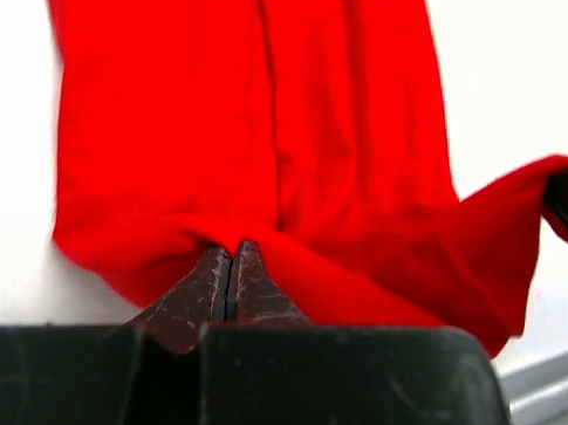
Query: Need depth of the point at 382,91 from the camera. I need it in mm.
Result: 247 mm
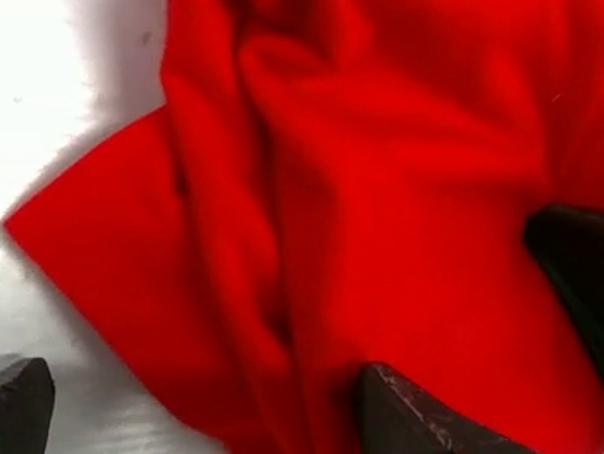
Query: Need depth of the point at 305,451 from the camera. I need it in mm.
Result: 148 mm
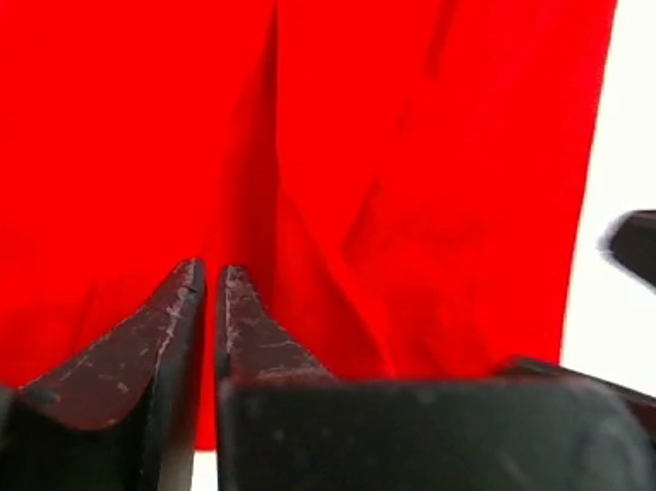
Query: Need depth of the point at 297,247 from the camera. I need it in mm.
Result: 189 mm
